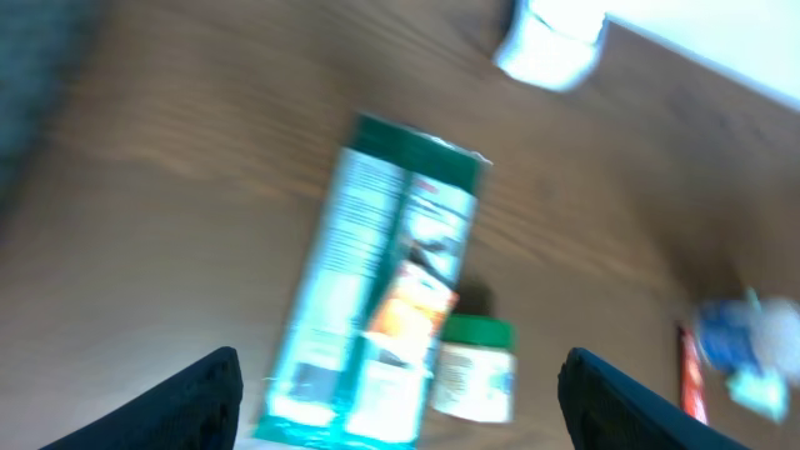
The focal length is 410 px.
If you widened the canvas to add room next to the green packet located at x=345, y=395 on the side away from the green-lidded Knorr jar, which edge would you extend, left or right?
left
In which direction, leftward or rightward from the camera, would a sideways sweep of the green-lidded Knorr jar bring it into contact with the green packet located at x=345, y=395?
leftward
